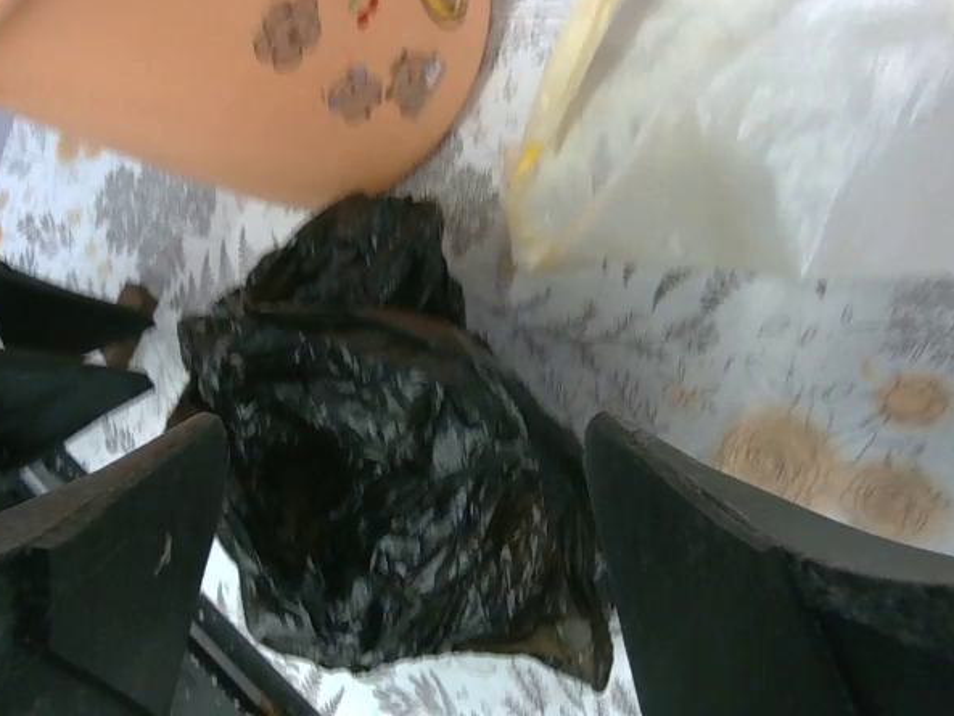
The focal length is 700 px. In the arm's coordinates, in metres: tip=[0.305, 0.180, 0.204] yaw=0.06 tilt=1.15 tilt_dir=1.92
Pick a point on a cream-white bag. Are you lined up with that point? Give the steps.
Cream-white bag: pixel (806, 119)
Going straight down, the gripper lands at: (652, 447)
Error right in the image ≈ 0.077 m
Error up in the image ≈ 0.101 m
Image right, in the arm's axes = (cos(yaw), sin(yaw)) = (cos(0.06), sin(0.06)) = (0.998, 0.060)
Image up, in the arm's axes = (-sin(yaw), cos(yaw)) = (-0.060, 0.998)
Move = error right · image right + error up · image up = 0.077 · (0.998, 0.060) + 0.101 · (-0.060, 0.998) = (0.071, 0.105) m
Goal = tip + move = (0.305, 0.180) + (0.071, 0.105) = (0.376, 0.285) m
Length of the move = √(0.071² + 0.105²) = 0.127 m
Lined up (within 0.02 m)? 0.127 ≥ 0.02, so no
